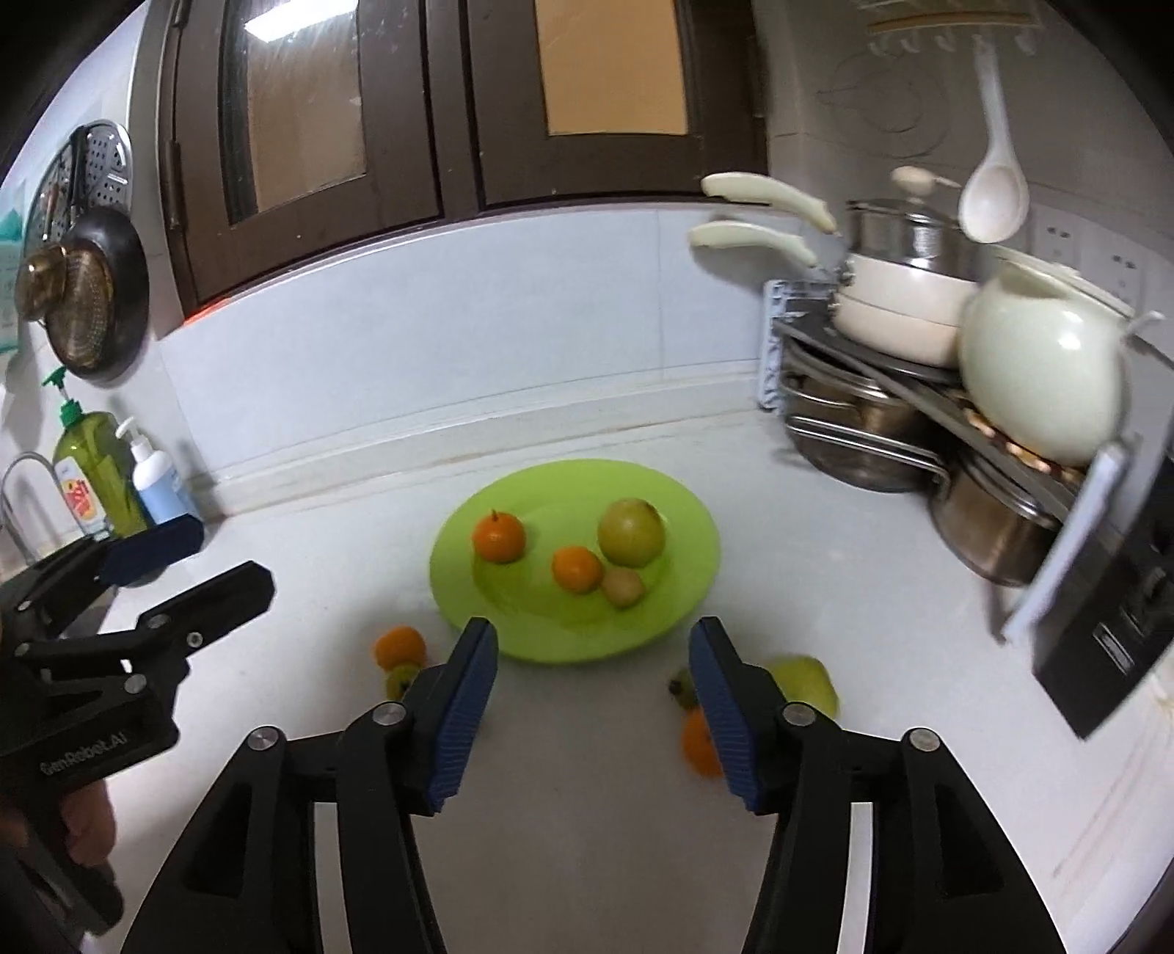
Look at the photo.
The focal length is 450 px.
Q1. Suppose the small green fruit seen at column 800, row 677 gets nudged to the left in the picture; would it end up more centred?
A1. yes

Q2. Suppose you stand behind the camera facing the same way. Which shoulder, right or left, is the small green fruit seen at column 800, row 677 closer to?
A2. right

